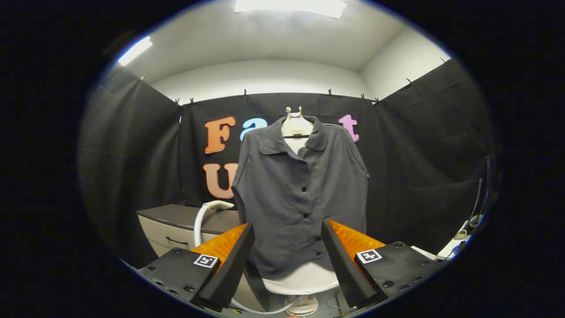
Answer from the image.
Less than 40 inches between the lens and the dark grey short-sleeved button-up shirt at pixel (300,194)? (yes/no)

yes

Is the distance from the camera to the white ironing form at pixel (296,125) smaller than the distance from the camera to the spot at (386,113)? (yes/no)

yes

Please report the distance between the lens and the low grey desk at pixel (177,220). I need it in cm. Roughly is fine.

about 43 centimetres

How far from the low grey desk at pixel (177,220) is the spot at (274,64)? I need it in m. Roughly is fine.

about 2.46 metres

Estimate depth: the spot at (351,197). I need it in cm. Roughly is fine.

about 45 centimetres

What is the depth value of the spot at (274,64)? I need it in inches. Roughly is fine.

about 68 inches

